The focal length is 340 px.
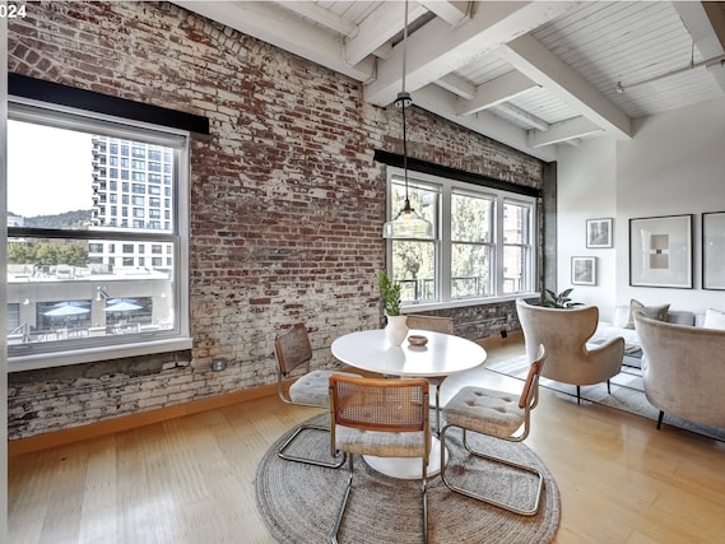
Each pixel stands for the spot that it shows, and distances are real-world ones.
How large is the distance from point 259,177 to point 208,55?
113 centimetres

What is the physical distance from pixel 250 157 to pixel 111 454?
2.65 m

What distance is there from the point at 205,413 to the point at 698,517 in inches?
140

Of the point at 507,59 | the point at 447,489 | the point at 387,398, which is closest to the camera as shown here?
the point at 387,398

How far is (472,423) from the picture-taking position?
6.52ft

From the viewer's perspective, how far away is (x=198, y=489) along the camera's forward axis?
2129mm

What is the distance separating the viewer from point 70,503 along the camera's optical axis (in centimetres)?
202

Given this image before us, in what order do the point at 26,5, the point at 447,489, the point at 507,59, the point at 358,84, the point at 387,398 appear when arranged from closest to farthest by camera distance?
the point at 387,398 < the point at 447,489 < the point at 26,5 < the point at 507,59 < the point at 358,84

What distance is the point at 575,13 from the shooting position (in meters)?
3.05

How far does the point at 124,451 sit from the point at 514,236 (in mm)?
6236

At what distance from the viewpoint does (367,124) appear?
13.6 ft

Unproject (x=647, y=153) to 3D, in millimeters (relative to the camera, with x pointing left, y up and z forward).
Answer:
(-4459, 1846, 5125)

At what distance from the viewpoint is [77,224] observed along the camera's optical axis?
274 cm

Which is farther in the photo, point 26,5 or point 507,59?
point 507,59

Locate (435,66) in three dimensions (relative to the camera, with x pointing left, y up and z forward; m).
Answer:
(-0.72, 2.02, 3.33)

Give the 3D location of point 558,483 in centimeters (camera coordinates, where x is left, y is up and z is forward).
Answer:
(-126, -135, 212)

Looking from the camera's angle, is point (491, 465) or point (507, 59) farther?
point (507, 59)

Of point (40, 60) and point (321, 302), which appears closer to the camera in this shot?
point (40, 60)

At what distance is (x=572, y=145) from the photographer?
19.9ft

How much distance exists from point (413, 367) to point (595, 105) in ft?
15.1

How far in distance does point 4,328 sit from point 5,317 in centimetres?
4

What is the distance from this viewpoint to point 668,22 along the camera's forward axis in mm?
3106

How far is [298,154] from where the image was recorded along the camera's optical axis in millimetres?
3623
